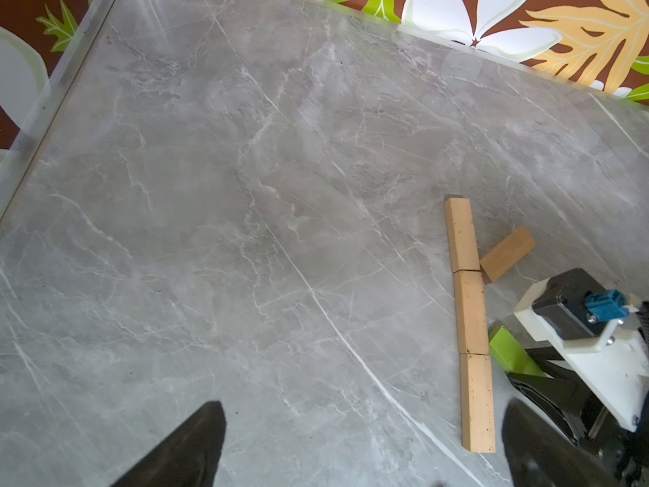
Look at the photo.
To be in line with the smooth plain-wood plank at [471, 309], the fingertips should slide 0.107 metres to the right.
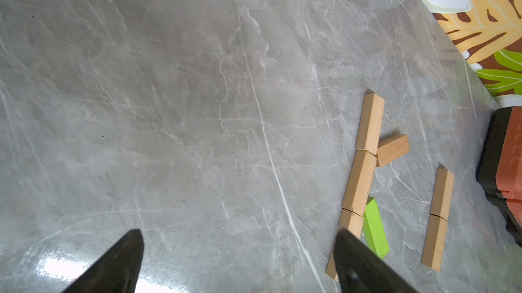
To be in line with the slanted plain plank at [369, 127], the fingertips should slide 0.177 metres to the right.
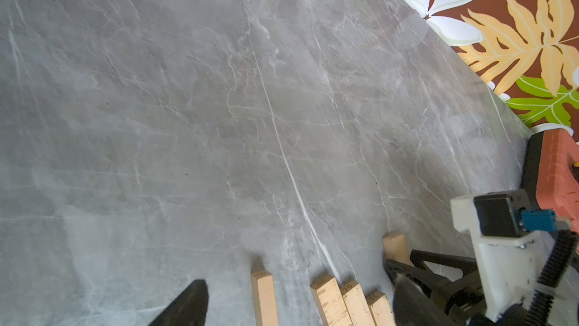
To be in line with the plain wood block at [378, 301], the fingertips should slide 0.088 metres to the right.
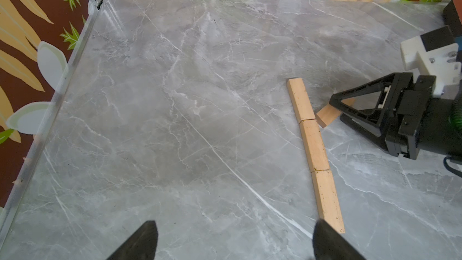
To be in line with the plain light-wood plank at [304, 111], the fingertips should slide 0.115 metres to the right.
